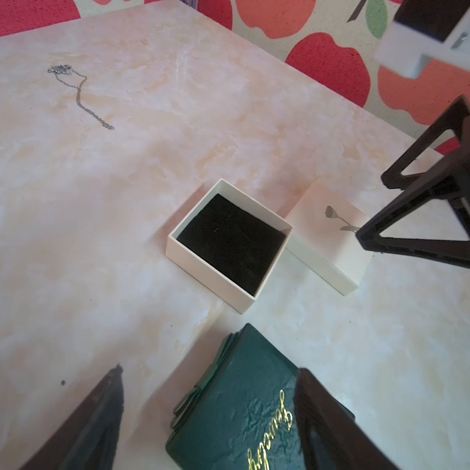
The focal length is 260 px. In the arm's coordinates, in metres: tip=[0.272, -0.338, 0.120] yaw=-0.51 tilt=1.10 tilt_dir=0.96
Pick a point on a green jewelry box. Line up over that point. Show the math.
Green jewelry box: at (238, 415)
Where the gripper would land: (187, 399)
Gap right in the picture ≈ 0.030 m
Gap up in the picture ≈ -0.007 m
Picture right, in the arm's axes = (cos(yaw), sin(yaw)) = (cos(-0.51), sin(-0.51)) = (0.873, -0.488)
Picture up, in the arm's axes = (-sin(yaw), cos(yaw)) = (0.488, 0.873)
Move = gap right × picture right + gap up × picture up = 0.030 × (0.873, -0.488) + (-0.007) × (0.488, 0.873) = (0.023, -0.021) m
Goal = tip + move = (0.272, -0.338) + (0.023, -0.021) = (0.295, -0.359) m
Distance to move = √(0.023² + (-0.021)²) = 0.031 m
Lined up before the move (within 0.02 m)? 0.031 ≥ 0.02, so no
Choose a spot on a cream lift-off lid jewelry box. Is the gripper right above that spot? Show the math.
Cream lift-off lid jewelry box: at (206, 269)
Where the gripper would land: (187, 399)
Gap right in the picture ≈ 0.013 m
Gap up in the picture ≈ 0.086 m
Picture right, in the arm's axes = (cos(yaw), sin(yaw)) = (cos(-0.51), sin(-0.51)) = (0.873, -0.488)
Picture up, in the arm's axes = (-sin(yaw), cos(yaw)) = (0.488, 0.873)
Move = gap right × picture right + gap up × picture up = 0.013 × (0.873, -0.488) + 0.086 × (0.488, 0.873) = (0.053, 0.069) m
Goal = tip + move = (0.272, -0.338) + (0.053, 0.069) = (0.325, -0.269) m
Distance to move = √(0.053² + 0.069²) = 0.087 m
Lined up (within 0.02 m)? 0.087 ≥ 0.02, so no
